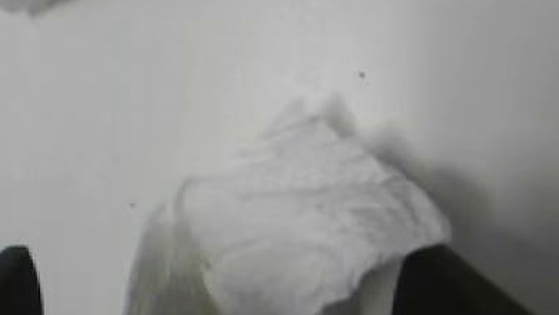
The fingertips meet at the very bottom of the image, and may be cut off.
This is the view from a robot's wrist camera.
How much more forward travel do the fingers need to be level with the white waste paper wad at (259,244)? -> 1.2in.
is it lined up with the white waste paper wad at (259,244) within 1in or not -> Yep.
